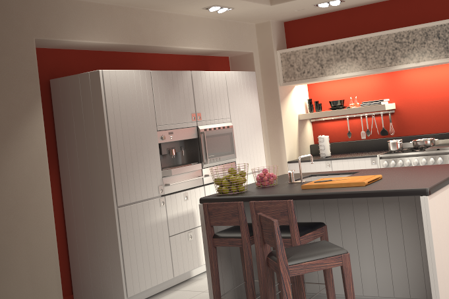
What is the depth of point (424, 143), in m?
7.66
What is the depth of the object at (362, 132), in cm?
847.9
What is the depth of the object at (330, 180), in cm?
483.4
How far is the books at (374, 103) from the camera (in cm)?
814.5
